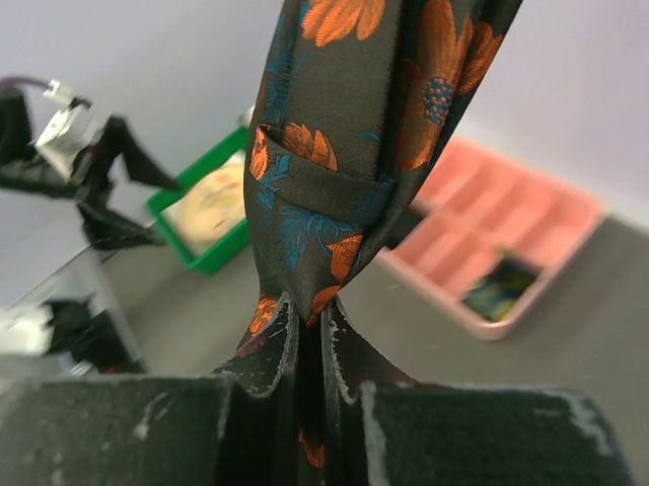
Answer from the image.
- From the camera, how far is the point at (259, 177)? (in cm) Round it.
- ~12 centimeters
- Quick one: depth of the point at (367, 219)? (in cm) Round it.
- ~11 centimeters
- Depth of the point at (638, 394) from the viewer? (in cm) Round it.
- ~46 centimeters
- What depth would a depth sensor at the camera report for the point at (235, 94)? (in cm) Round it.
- ~93 centimeters
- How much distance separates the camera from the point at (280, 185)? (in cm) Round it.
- ~11 centimeters
